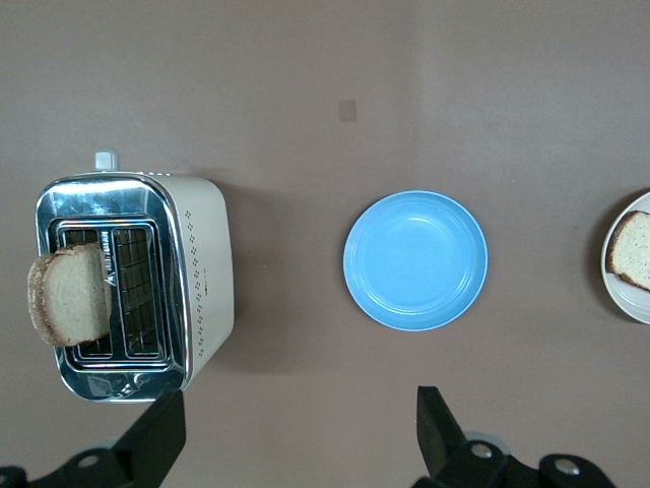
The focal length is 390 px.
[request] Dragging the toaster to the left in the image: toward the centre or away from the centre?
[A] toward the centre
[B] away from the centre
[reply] [B]
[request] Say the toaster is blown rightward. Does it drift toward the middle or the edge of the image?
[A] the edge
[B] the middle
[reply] [B]
